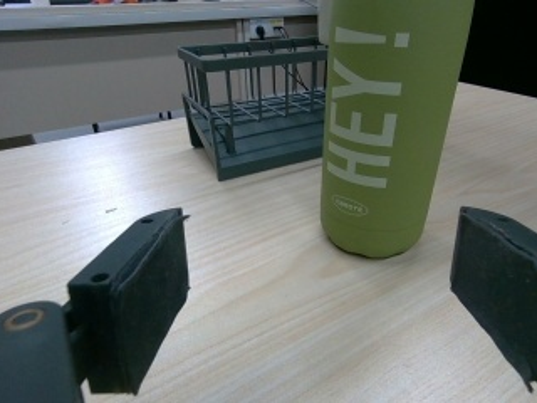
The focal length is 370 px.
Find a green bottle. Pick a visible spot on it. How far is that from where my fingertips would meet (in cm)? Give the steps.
Where the fingertips would meet: at (322, 225), depth ≈ 11.4 cm
Green bottle: at (396, 37), depth ≈ 16.3 cm
Forward = object depth − fingertip depth = 16.3 − 11.4 = 4.9 cm
Right of the fingertips ≈ 3.8 cm
Down from the fingertips ≈ -8.1 cm
Distance = √(forward² + right² + down²) = √(4.9² + 3.8² + (-8.1)²) = 10.2 cm
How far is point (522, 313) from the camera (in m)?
0.074
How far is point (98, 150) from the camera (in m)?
0.400
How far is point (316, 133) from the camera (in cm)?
38.5
